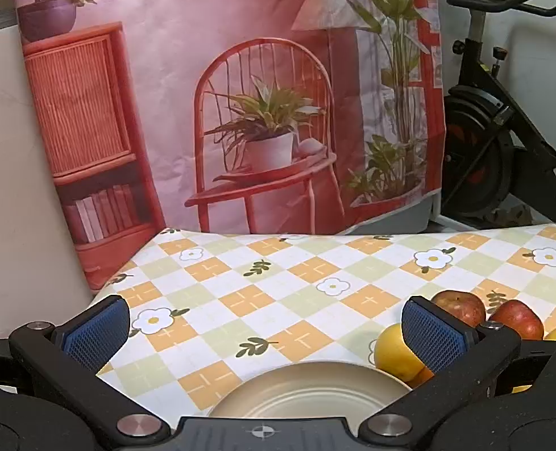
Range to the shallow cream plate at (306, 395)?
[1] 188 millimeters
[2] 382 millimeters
[2]
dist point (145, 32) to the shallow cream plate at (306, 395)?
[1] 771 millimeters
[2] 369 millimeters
[1]
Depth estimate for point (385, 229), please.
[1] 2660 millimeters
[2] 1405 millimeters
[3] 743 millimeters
[2]
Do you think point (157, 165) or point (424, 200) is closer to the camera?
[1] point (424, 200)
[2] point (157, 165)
[2]
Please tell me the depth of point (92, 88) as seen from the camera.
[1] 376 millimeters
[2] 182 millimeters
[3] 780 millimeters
[3]
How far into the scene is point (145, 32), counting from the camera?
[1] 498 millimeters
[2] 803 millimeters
[2]
